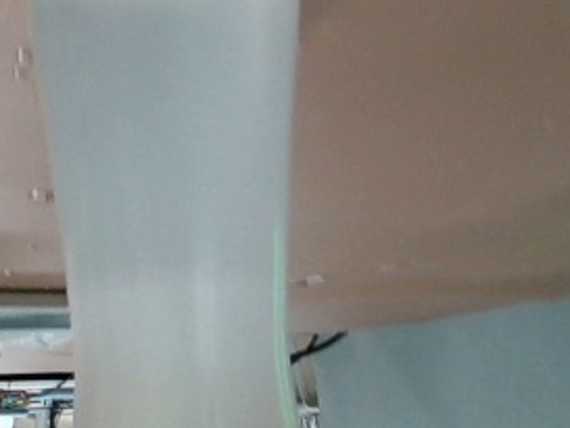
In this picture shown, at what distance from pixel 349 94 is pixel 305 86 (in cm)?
2.0

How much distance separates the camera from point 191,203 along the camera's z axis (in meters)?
0.19

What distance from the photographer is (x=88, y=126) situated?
0.19 meters

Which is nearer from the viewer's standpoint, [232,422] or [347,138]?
[232,422]

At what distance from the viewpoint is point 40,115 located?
295mm

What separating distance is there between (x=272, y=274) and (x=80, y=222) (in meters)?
0.05

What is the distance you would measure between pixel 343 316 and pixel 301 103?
730 mm

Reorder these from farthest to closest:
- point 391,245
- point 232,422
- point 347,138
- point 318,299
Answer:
point 318,299 > point 391,245 > point 347,138 > point 232,422

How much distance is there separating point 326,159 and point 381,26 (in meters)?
0.14

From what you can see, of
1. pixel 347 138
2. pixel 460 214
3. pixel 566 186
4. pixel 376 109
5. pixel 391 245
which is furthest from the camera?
pixel 391 245

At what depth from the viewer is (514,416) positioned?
69.00 inches

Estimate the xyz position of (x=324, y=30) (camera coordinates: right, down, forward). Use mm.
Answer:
(12, -57, 250)

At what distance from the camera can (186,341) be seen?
0.19m

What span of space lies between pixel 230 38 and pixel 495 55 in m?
0.13

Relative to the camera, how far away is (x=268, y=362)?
0.638 ft

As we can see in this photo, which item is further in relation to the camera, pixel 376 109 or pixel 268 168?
pixel 376 109

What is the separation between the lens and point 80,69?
190mm

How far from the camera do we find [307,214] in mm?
492

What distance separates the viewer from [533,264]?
0.75 m

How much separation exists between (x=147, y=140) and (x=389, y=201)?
303 millimetres

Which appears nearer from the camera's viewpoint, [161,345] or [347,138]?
[161,345]

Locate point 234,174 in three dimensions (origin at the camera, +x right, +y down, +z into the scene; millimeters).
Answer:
(-12, -10, 193)

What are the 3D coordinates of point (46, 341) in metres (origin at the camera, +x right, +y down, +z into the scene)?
(-0.218, 0.117, 0.726)
